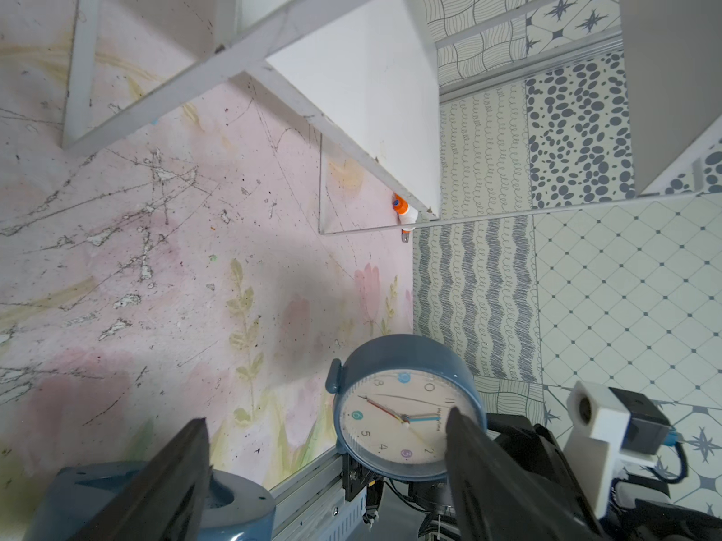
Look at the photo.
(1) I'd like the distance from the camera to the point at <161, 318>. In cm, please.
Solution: Depth: 22.5 centimeters.
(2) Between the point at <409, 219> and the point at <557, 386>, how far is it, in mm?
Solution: Close to 454 millimeters.
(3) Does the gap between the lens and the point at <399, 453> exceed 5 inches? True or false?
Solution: True.
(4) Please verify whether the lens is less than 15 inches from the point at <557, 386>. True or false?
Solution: False.
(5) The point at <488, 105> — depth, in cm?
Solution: Roughly 82.4 centimeters from the viewpoint.
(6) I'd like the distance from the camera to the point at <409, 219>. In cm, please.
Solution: Around 69.2 centimeters.
